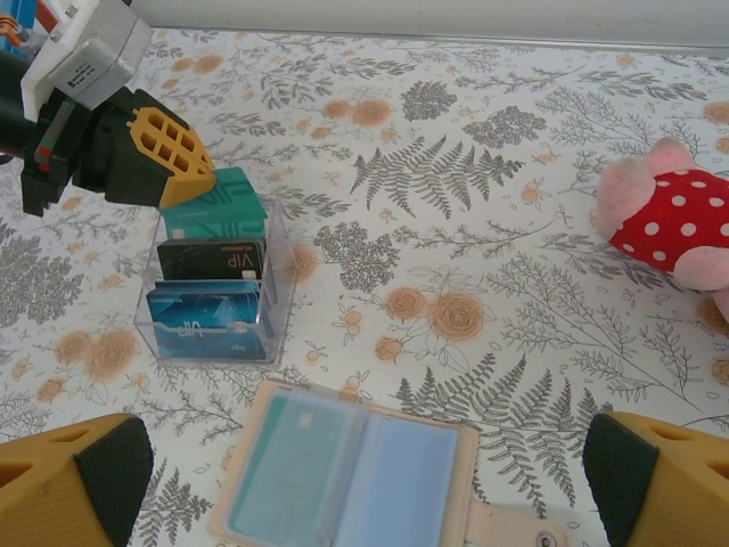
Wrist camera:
- Looking at this photo, is the spot at pixel (695, 50) farther from the camera than the teal credit card at pixel (285, 456)?
= yes
- Is the spot at pixel (646, 242) nearer to the camera than the spot at pixel (247, 386), or the other way round?
= spot at pixel (646, 242)
- how about the spot at pixel (621, 347), is it farther than 10 cm from the camera
= yes
